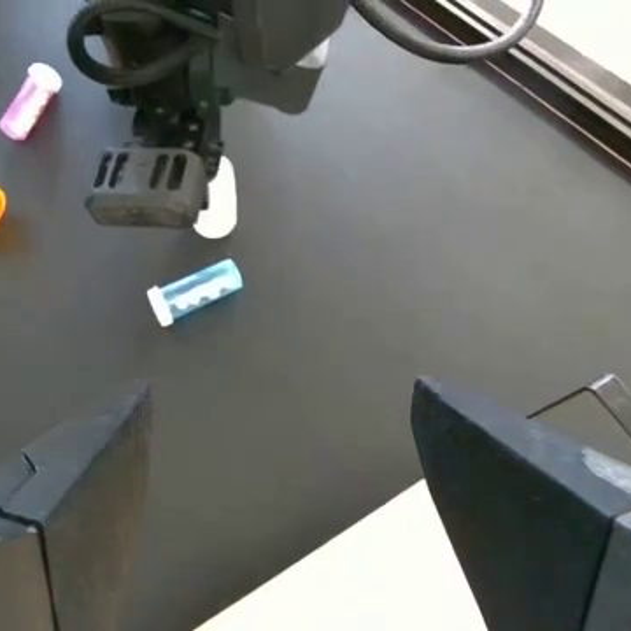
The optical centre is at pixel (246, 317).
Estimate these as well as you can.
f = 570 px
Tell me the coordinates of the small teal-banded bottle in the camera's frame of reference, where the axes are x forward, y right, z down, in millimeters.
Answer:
(386, -43, -11)
